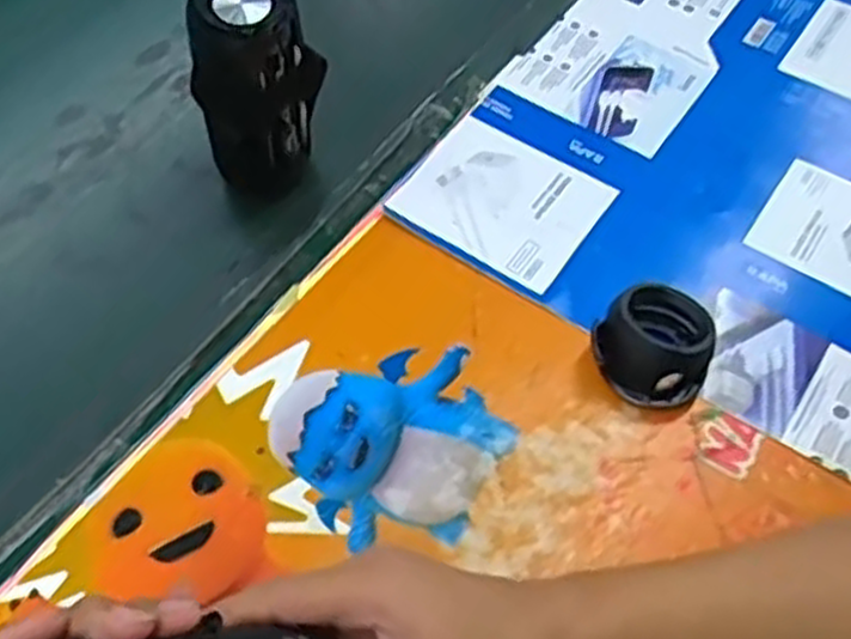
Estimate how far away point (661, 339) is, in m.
0.512
